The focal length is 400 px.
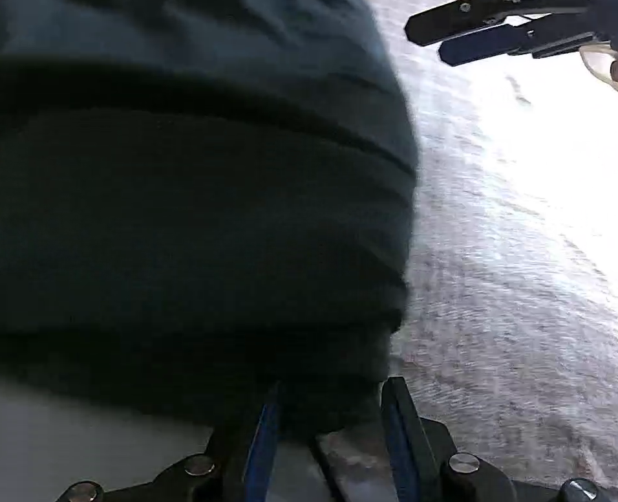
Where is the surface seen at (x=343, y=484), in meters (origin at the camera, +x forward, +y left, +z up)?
(0.133, -0.012, -0.089)

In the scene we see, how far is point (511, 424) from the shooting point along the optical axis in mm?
151

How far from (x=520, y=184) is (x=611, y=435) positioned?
0.169 metres

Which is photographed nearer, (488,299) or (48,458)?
(48,458)

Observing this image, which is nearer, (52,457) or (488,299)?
(52,457)

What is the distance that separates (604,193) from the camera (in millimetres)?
253

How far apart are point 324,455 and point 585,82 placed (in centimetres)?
49.6

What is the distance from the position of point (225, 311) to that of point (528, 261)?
0.169 meters

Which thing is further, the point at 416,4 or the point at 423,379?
the point at 416,4

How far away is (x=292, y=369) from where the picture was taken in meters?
0.143

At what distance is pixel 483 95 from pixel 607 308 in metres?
0.200

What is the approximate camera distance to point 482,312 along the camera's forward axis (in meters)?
0.182

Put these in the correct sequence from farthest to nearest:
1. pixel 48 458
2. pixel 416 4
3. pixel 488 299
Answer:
pixel 416 4 > pixel 488 299 > pixel 48 458

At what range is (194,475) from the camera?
0.069 m

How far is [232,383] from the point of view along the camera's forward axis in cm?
14.3

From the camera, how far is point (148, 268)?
0.131 meters

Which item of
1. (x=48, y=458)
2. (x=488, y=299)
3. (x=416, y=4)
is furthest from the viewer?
(x=416, y=4)

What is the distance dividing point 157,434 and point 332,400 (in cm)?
7.0

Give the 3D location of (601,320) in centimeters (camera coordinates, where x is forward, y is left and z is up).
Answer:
(18.7, -17.3, -3.9)

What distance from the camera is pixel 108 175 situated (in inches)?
5.00

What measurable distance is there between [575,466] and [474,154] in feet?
0.661

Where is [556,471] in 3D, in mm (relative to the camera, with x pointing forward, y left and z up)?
(137, -113, -101)

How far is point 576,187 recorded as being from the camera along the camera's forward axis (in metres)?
0.249
